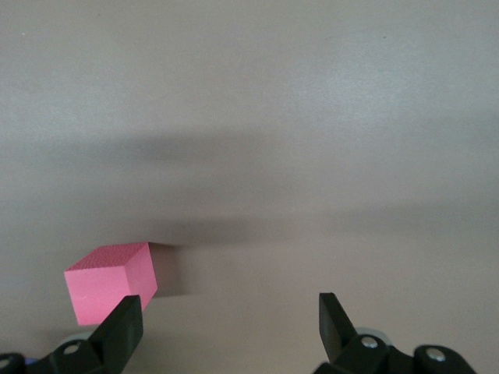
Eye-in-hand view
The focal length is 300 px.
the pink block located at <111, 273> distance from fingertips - 16.9cm
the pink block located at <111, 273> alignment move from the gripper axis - left: 11.9cm / down: 3.3cm
